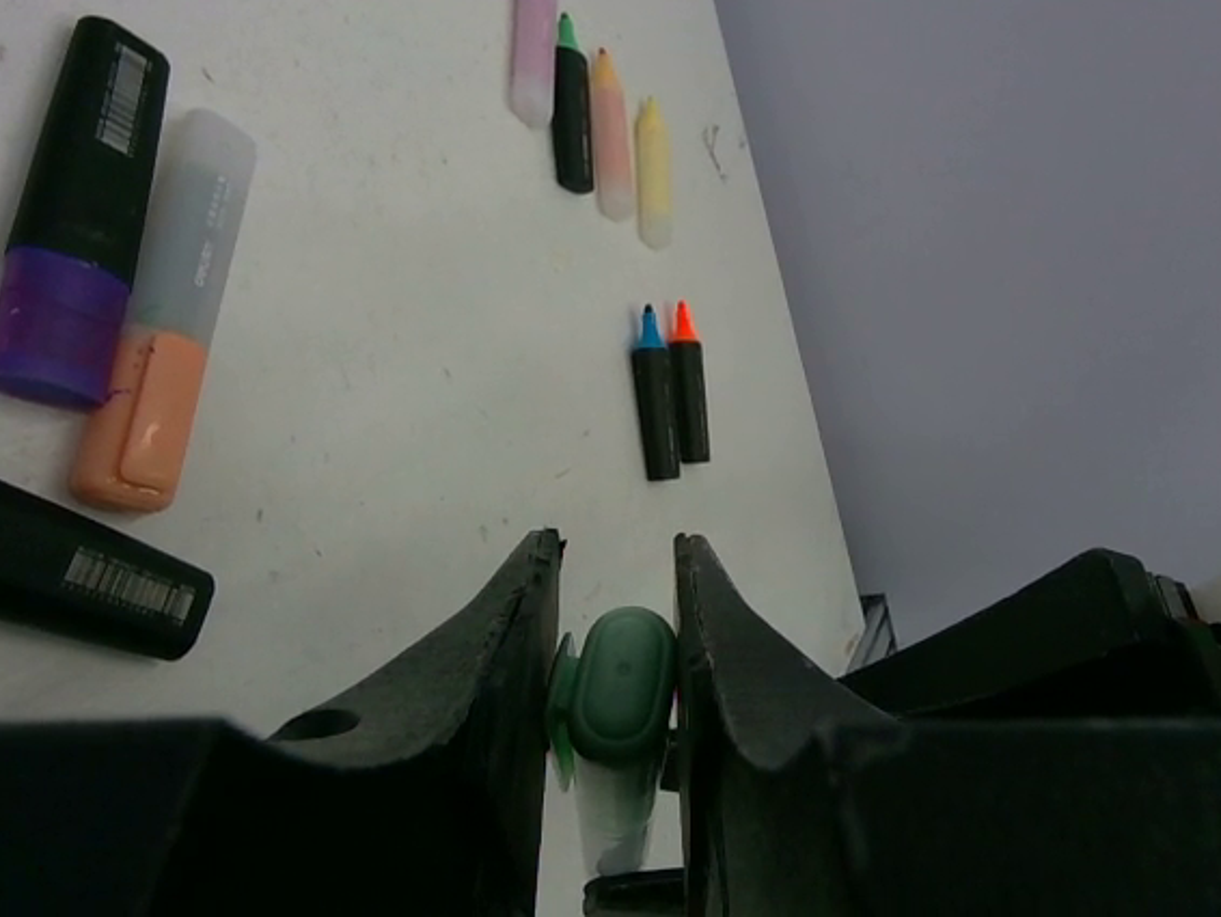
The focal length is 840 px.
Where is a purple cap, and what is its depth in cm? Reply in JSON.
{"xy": [57, 318], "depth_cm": 19.5}
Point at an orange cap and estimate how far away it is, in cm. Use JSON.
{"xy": [687, 333], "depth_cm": 51.5}
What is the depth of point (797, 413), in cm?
71.6
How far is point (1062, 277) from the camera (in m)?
0.692
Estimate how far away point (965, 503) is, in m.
0.767
